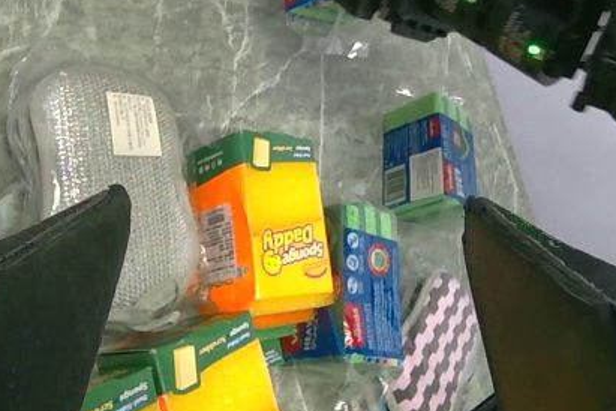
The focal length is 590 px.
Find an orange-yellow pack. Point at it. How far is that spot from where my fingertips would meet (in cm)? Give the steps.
Where the fingertips would meet: pixel (293, 207), depth ≈ 14.9 cm
Orange-yellow pack: pixel (257, 201), depth ≈ 39.4 cm
Forward = object depth − fingertip depth = 39.4 − 14.9 = 24.5 cm
Right of the fingertips ≈ -3.4 cm
Down from the fingertips ≈ 2.5 cm
Distance = √(forward² + right² + down²) = √(24.5² + (-3.4)² + 2.5²) = 24.9 cm
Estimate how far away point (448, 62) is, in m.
0.80
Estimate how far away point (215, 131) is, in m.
0.47
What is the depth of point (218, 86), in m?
0.49
